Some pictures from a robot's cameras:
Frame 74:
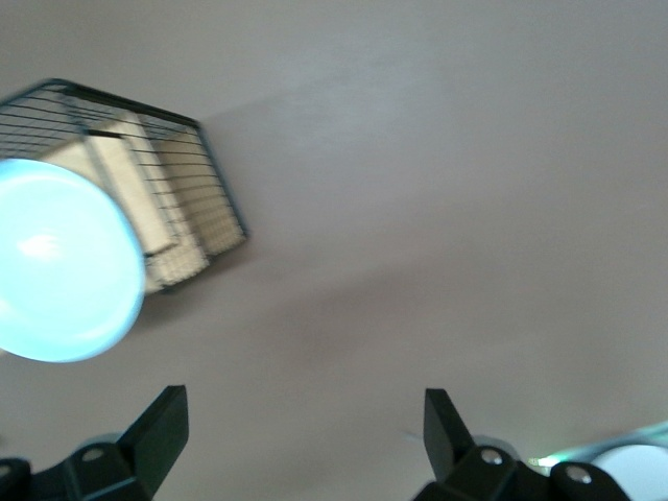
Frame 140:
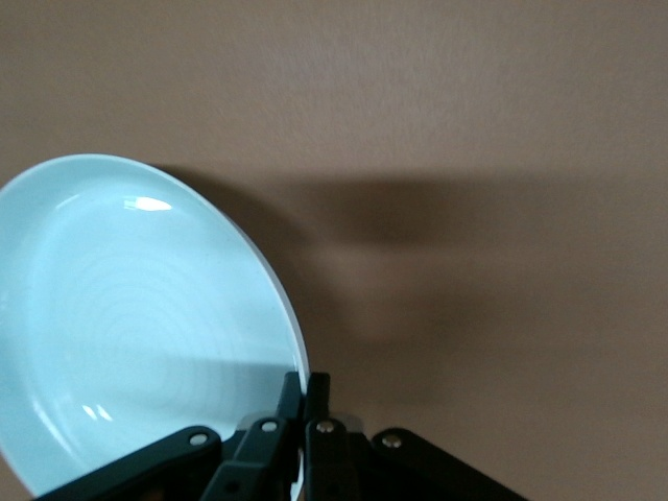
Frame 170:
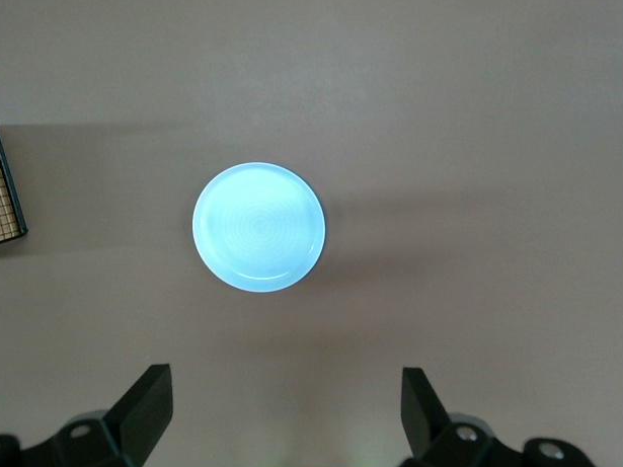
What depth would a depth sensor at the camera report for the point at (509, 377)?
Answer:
The photo places the point at (509, 377) at a depth of 60.9cm.
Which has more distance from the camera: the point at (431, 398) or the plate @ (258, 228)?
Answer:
Of the plate @ (258, 228) and the point at (431, 398), the one farther from the camera is the plate @ (258, 228).
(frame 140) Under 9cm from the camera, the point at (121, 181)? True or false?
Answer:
false
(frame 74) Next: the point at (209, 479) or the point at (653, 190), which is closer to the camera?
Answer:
For the point at (209, 479) versus the point at (653, 190), closer to the camera is the point at (653, 190).
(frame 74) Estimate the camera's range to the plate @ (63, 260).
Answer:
The plate @ (63, 260) has a depth from the camera of 36.5cm.
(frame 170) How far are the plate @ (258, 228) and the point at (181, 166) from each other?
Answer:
A straight line from the plate @ (258, 228) to the point at (181, 166) would be 13.7cm long.
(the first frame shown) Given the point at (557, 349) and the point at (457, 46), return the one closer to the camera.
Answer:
Between the point at (557, 349) and the point at (457, 46), the lens is nearest to the point at (457, 46).
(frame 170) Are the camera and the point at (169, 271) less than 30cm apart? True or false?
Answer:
false
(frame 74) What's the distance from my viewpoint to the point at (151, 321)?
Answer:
The point at (151, 321) appears at a camera distance of 55.9cm.
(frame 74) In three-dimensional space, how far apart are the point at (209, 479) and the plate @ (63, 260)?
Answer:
The real-world distance between the point at (209, 479) and the plate @ (63, 260) is approximately 42.3cm.
